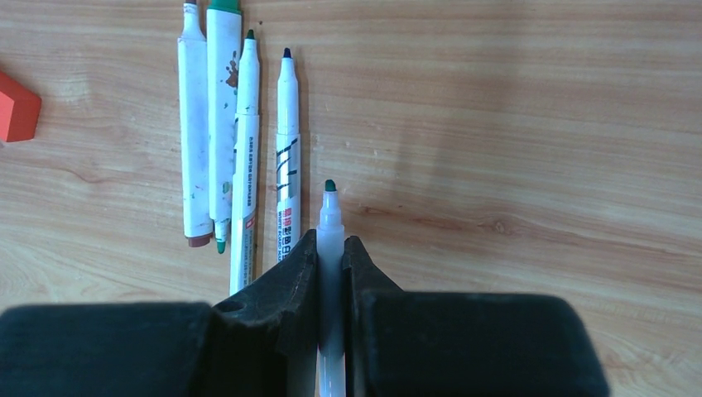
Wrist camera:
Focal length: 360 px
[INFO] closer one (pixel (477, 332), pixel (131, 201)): Pixel (477, 332).
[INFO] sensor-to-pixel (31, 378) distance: 0.03 meters.
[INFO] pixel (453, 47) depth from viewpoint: 0.13 meters.
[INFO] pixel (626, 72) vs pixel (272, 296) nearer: Pixel (272, 296).
